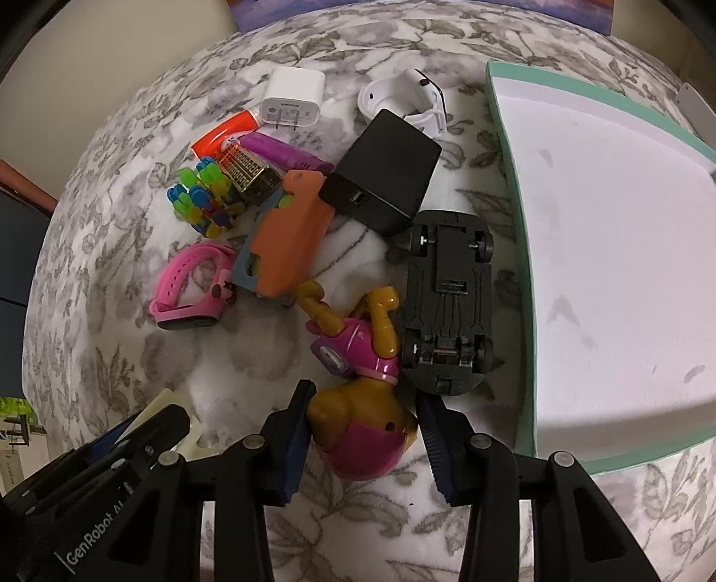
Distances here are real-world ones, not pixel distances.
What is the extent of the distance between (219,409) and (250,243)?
0.092m

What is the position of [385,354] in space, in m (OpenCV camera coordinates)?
(0.010, 0.023, 0.104)

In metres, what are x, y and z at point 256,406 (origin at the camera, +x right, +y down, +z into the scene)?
(-0.052, 0.058, 0.133)

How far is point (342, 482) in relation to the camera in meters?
0.114

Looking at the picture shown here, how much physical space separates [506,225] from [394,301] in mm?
75

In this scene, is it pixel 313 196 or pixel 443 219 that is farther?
pixel 313 196

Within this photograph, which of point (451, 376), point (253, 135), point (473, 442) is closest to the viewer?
point (473, 442)

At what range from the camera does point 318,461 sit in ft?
0.389

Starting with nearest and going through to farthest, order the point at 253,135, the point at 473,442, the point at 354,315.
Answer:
the point at 473,442
the point at 354,315
the point at 253,135

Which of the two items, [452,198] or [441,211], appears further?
[452,198]

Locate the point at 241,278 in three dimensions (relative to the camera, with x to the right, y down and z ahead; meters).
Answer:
(-0.058, -0.007, 0.135)

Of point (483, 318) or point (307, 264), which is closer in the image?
point (483, 318)

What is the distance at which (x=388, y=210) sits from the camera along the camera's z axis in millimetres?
118

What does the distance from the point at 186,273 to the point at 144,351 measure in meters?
0.066

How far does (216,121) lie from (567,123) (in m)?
0.291

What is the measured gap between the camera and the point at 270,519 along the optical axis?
0.113 metres

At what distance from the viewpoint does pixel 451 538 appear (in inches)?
3.67

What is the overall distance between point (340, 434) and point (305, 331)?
60mm

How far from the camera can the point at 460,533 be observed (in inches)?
3.67

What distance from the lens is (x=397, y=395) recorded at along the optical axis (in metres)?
0.120

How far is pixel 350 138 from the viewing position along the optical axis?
16.7 cm

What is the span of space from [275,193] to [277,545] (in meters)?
0.194

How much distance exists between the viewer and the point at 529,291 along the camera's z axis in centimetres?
9.6
